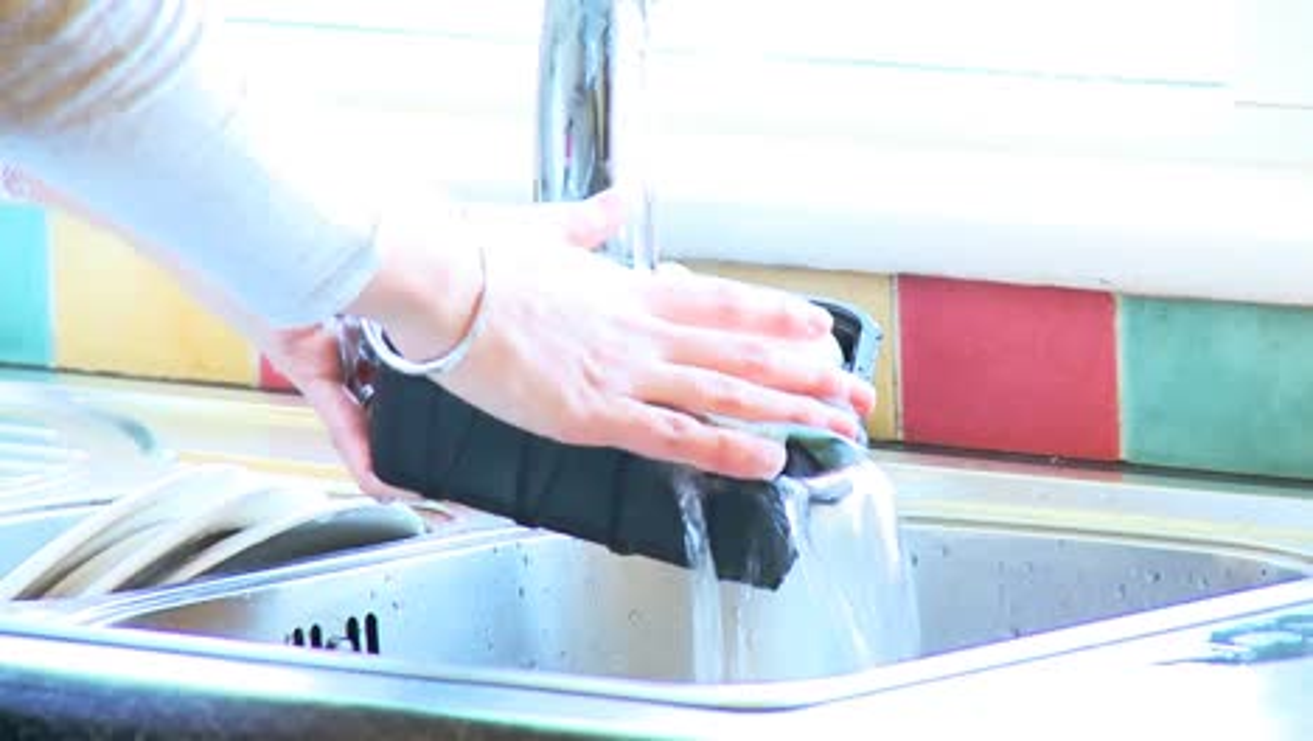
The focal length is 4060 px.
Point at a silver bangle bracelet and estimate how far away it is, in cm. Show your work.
Location: (447, 357)
Edge pixels: (385, 363), (486, 310)
Size in pixels = sqrt((486 - 385)**2 + (363 - 310)**2) = 114 px
Actual size ~ 4.5 cm
Distance = focal length * actual size / size in pixels = 4060 * 4.5 / 114 = 160.3 cm
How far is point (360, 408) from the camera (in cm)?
168.5
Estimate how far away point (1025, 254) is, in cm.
194.2
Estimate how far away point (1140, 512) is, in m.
1.834
